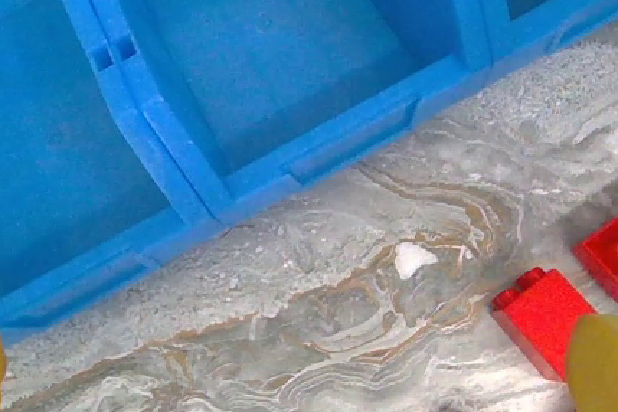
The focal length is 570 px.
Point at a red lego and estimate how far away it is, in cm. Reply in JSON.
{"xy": [540, 310], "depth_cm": 25.2}
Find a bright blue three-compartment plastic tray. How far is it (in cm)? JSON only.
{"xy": [117, 25], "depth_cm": 24.6}
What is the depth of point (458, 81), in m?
0.272
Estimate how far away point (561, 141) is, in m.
0.307
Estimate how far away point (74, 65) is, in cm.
37.3
